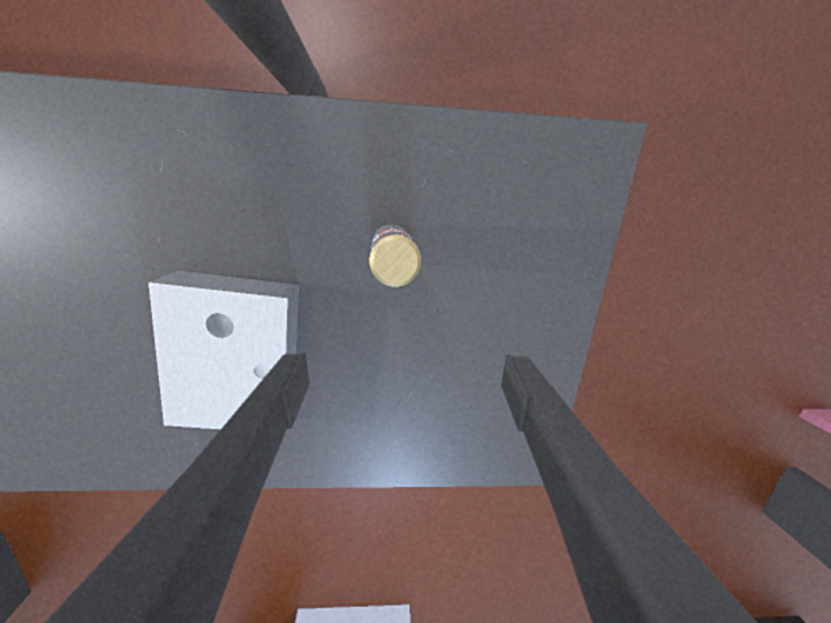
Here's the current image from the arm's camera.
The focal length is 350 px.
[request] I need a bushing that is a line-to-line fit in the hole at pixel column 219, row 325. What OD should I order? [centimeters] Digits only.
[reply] 3.4
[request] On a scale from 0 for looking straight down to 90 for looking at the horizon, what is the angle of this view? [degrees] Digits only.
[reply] 20
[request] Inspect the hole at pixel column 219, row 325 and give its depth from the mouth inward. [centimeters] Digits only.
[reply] 2.2
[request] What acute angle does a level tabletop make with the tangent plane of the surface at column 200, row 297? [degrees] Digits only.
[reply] 0
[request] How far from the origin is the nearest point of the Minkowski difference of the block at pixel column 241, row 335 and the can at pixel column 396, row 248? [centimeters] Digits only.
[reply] 11.6
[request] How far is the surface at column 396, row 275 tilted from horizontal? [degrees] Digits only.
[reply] 1
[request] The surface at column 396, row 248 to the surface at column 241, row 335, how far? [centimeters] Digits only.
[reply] 23.6
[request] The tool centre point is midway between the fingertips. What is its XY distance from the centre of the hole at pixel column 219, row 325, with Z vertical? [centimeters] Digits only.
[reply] 22.9
